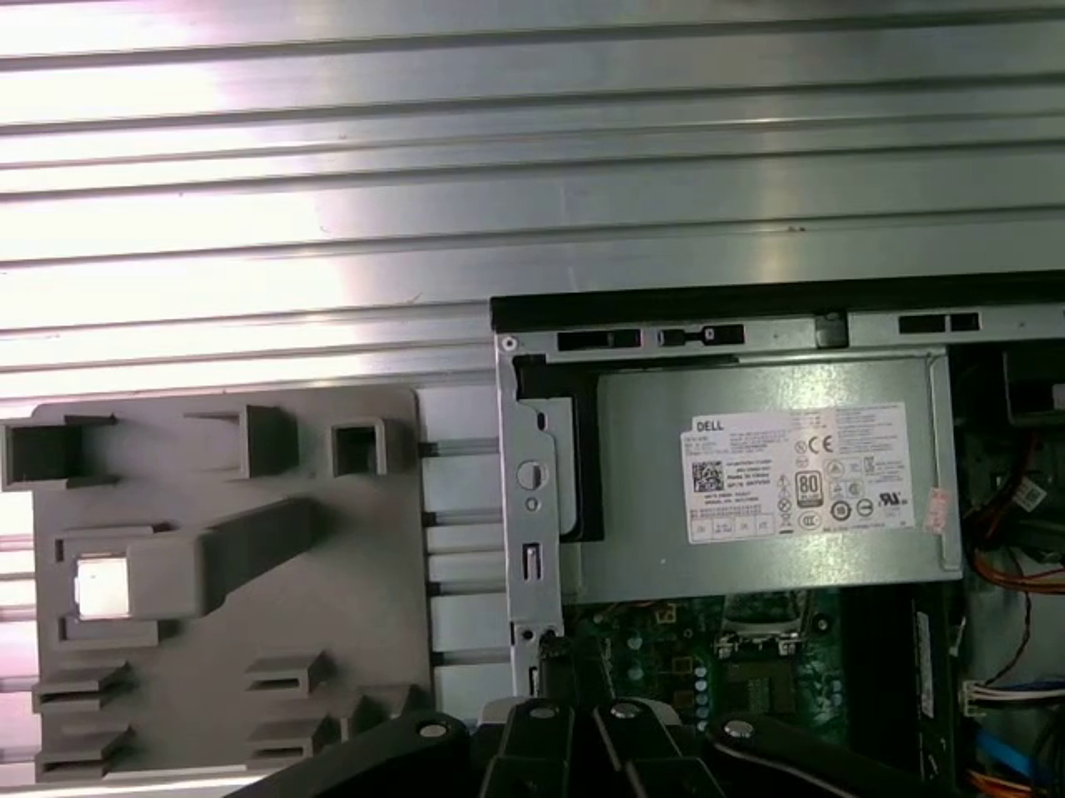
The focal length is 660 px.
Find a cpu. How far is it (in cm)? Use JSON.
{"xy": [105, 586], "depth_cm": 35.4}
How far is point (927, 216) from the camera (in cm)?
38.6
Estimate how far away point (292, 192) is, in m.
0.38
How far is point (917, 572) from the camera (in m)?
0.22
